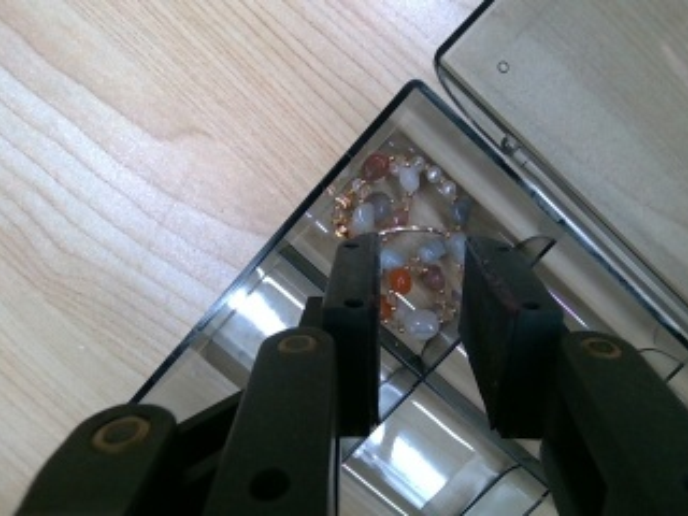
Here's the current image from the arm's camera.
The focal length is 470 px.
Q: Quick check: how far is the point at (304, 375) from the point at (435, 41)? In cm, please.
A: Approx. 12.9 centimeters.
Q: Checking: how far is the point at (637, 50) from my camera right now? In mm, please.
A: Approx. 148 millimeters.
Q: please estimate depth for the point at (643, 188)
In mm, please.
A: Approx. 155 millimeters.
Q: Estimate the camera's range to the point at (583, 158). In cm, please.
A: Approx. 15.5 centimeters.
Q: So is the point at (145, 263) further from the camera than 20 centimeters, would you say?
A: No.
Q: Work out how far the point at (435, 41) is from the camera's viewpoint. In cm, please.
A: Approx. 15.3 centimeters.
